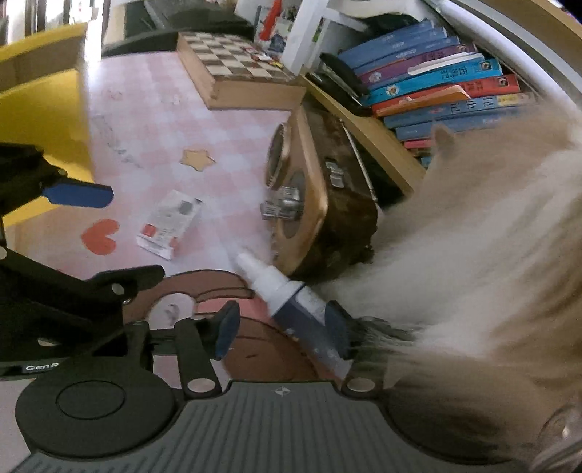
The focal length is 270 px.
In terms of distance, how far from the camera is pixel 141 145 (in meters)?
0.246

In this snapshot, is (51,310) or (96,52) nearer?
(51,310)

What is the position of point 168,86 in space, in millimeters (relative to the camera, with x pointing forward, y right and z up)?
(333, -167, 232)

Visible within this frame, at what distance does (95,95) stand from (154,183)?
228 mm

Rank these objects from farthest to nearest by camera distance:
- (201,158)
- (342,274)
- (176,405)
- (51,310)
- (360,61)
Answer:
1. (360,61)
2. (201,158)
3. (342,274)
4. (51,310)
5. (176,405)

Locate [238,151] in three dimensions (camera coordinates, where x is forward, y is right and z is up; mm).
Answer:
(283, -45, 98)

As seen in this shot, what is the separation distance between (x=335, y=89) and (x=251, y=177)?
22.3cm

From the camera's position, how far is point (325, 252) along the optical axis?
0.162 metres

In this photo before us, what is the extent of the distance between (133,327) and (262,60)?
0.433 m

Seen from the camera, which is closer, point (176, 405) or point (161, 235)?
point (176, 405)

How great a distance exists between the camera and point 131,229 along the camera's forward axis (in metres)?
0.191

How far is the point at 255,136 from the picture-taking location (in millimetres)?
309

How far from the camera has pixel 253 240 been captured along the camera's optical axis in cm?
22.1

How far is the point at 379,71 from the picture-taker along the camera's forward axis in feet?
1.088

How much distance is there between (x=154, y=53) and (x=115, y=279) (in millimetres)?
522

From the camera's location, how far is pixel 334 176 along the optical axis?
155 mm

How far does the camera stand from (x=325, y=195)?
5.77 inches
